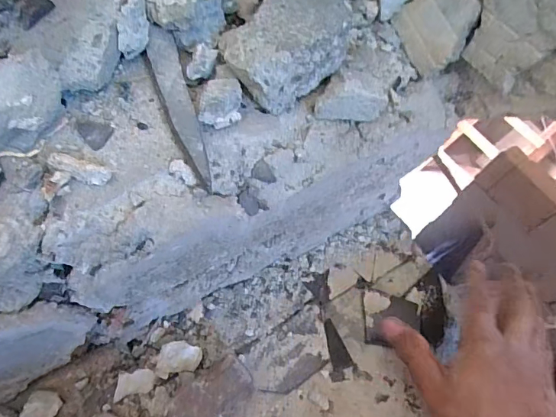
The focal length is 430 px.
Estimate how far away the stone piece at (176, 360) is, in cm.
34.7
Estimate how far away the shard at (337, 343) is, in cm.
38.1
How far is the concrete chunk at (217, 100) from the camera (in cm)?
25.4
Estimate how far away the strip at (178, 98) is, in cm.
25.7
